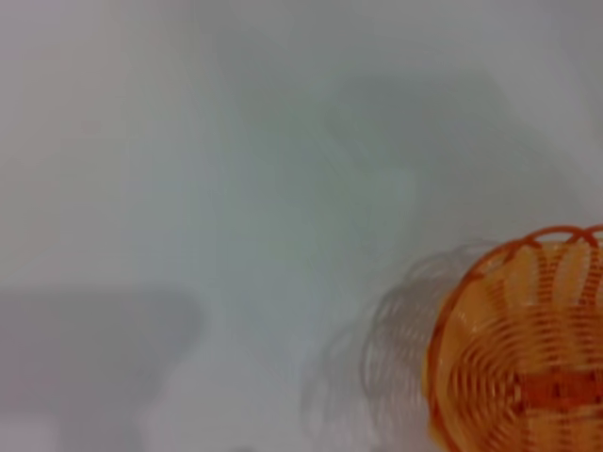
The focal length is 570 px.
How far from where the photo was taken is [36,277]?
10.08 inches

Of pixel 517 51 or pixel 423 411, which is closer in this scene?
pixel 423 411

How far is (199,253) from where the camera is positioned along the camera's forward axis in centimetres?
27.6

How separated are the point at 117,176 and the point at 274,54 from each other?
4.57 inches

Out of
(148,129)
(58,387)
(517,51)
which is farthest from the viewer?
(517,51)

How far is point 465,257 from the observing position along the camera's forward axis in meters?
0.31

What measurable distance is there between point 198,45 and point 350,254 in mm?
144

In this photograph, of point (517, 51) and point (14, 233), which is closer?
point (14, 233)

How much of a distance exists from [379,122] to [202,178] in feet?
0.35

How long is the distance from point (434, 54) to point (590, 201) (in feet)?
0.42

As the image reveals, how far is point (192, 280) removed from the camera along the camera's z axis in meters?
0.27

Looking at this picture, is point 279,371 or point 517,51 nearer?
point 279,371

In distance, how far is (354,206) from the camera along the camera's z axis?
1.000ft

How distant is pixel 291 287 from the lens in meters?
0.28

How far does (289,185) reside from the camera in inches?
11.84

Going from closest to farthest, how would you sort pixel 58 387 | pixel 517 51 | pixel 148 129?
1. pixel 58 387
2. pixel 148 129
3. pixel 517 51

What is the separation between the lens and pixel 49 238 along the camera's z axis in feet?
0.86

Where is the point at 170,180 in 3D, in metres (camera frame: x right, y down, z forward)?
(-0.063, -0.024, 0.287)

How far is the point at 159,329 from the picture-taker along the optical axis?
259 millimetres

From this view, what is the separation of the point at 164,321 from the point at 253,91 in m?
0.14

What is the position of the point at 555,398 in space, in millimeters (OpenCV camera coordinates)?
(122, 80, 272)

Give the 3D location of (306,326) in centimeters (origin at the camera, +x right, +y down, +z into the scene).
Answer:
(0.5, 4.7, 27.5)

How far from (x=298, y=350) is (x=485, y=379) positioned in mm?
88
